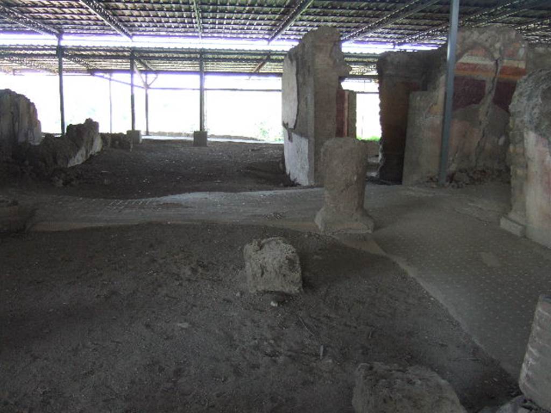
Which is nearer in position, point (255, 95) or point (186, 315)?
point (186, 315)

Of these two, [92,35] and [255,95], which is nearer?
[92,35]

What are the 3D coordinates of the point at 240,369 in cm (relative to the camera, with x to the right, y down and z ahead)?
(-22, 103, 295)

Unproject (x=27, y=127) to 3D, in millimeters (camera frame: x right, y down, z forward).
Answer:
(-5642, -1807, 10609)

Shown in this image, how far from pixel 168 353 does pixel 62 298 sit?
1.26m

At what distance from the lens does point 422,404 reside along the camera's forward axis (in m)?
2.15

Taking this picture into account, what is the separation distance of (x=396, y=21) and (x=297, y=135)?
15.8 ft

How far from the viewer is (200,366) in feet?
9.73

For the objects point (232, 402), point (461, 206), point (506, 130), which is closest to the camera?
point (232, 402)

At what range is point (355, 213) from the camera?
5.31 m

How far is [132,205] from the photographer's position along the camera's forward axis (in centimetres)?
636

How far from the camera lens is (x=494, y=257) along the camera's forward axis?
14.7ft

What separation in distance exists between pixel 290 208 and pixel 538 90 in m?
3.12

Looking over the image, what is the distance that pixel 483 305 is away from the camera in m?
3.67

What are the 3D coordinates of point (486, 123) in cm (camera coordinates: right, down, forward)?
(340, -134, 750)

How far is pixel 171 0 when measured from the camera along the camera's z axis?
444 inches

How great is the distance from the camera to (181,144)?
1862 cm

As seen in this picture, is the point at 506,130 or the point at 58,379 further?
the point at 506,130

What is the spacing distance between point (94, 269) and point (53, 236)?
42.4 inches

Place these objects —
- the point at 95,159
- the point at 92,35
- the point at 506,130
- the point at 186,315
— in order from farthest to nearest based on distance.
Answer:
the point at 92,35
the point at 95,159
the point at 506,130
the point at 186,315

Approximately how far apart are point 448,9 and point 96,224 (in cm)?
1009

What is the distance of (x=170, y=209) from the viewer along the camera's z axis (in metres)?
6.16

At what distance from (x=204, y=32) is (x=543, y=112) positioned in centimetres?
1232
